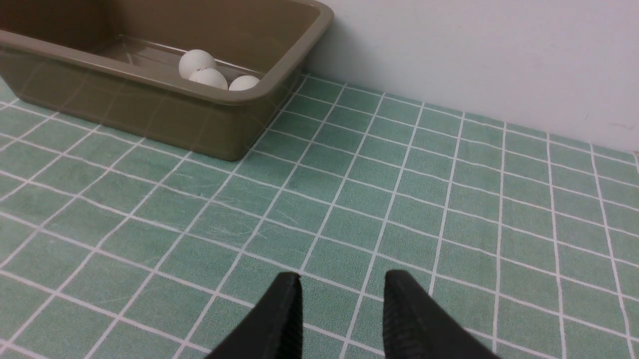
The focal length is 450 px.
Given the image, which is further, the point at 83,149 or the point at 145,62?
the point at 145,62

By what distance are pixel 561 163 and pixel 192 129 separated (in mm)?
381

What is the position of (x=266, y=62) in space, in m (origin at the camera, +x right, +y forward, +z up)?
(-0.076, 0.555, 0.154)

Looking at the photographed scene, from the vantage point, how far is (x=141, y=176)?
0.395 meters

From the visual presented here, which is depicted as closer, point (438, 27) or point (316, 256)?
point (316, 256)

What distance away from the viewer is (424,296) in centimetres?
9.9

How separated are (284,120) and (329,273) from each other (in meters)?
0.206

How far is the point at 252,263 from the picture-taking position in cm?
34.0

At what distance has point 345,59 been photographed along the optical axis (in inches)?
21.62

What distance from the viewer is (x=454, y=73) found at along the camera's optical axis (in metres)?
0.521

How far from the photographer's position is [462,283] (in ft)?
1.150

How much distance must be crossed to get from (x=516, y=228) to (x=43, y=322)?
37.0cm

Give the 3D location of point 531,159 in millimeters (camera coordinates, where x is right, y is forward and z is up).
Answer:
(217, 488, 30)

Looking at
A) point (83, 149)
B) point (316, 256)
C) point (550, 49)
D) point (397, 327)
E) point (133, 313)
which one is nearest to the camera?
point (397, 327)

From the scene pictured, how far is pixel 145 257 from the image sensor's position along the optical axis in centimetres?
33.2

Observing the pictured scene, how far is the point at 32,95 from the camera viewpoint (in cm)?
43.8

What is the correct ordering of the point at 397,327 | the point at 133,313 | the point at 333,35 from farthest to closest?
the point at 333,35, the point at 133,313, the point at 397,327

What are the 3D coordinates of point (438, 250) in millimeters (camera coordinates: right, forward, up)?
(90, 373, -52)

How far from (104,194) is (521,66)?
1.425ft

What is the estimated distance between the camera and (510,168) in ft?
1.549

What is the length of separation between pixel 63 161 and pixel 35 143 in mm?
39

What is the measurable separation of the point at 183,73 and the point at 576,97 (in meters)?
0.426

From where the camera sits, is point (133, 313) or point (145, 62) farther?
point (145, 62)
